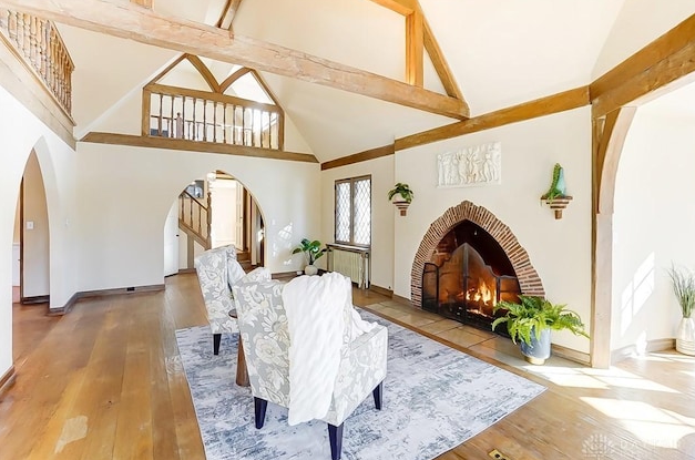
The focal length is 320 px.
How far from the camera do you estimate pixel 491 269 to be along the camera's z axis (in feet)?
13.6

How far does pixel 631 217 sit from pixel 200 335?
4958 mm

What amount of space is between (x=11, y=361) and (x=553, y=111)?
569 centimetres

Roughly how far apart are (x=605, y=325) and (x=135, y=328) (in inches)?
210

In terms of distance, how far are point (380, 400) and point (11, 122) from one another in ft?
12.6

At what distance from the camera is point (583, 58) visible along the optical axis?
3005mm

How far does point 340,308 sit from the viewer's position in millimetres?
1838

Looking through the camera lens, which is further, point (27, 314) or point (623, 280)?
point (27, 314)

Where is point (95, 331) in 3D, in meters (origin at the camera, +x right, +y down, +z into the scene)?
(-3.11, 1.26, 4.04)

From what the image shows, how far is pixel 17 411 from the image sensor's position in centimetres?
239

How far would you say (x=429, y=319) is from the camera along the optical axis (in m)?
4.63

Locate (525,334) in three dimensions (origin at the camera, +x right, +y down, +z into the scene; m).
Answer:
(1.75, 1.02, 3.16)

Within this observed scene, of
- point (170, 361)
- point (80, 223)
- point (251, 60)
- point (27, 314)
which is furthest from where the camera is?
point (80, 223)

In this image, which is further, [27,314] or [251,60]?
[27,314]

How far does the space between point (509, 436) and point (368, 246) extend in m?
4.57

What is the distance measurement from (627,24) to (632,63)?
311 mm

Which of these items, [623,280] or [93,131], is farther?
[93,131]

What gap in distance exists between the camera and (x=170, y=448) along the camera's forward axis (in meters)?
2.04

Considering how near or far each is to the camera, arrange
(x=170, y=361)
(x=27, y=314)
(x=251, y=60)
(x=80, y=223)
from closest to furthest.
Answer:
1. (x=251, y=60)
2. (x=170, y=361)
3. (x=27, y=314)
4. (x=80, y=223)

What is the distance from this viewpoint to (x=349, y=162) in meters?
6.96

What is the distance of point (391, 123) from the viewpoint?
5.30 meters

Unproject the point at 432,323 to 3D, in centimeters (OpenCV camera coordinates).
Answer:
(119, 129, 449)

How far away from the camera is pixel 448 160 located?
455 centimetres
